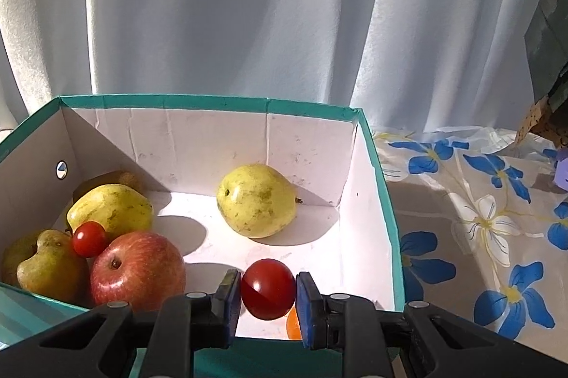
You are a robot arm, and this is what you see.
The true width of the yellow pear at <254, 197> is 0.063 meters.
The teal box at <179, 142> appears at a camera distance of 0.322 meters.
